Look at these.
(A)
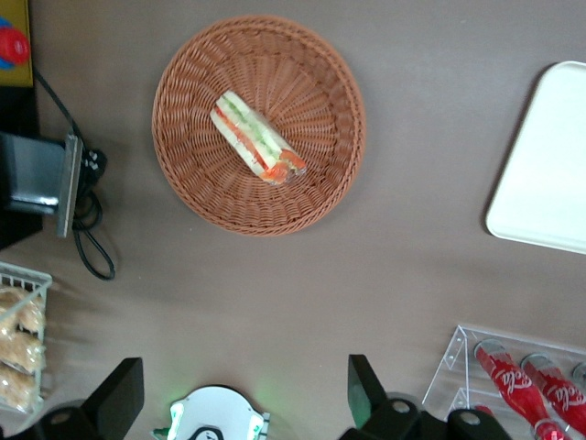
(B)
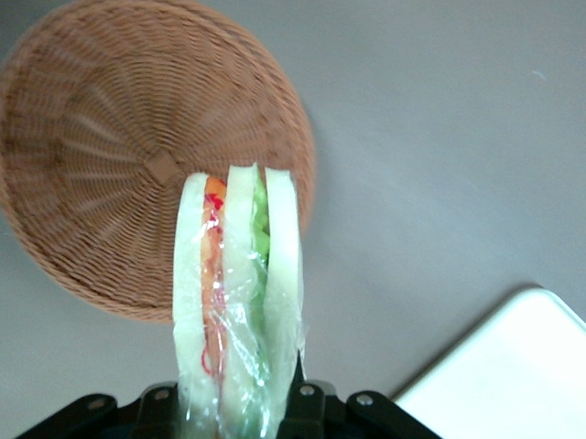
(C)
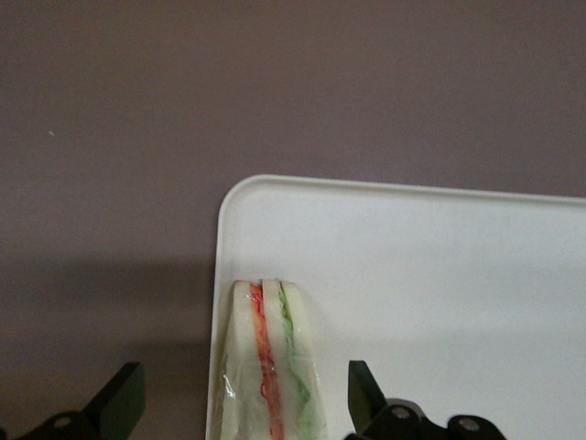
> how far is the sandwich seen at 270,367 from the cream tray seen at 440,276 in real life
That's roughly 15.6 cm.
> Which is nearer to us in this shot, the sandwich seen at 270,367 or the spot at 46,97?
It's the sandwich seen at 270,367.
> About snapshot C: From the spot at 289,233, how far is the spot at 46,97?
Just about 20.4 cm.
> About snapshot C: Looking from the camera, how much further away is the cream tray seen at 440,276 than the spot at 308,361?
5.4 cm, approximately.
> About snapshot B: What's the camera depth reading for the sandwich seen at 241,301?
It's about 13.0 cm away.
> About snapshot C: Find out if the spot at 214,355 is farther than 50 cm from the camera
No.
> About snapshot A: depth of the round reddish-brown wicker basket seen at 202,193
Maybe 53.6 cm.
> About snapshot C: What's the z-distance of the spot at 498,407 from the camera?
28.6 cm or so.
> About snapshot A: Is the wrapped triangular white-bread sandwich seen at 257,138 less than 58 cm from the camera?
Yes.
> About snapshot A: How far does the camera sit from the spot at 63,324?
Close to 65.8 cm.
